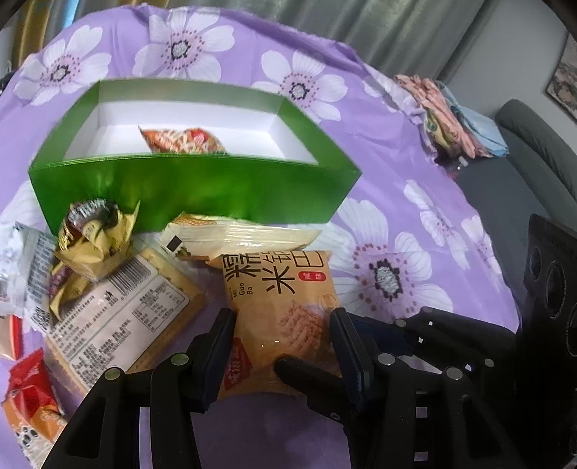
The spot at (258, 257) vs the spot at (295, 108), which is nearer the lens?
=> the spot at (258, 257)
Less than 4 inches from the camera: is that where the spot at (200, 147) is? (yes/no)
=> no
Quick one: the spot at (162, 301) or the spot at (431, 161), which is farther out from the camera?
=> the spot at (431, 161)
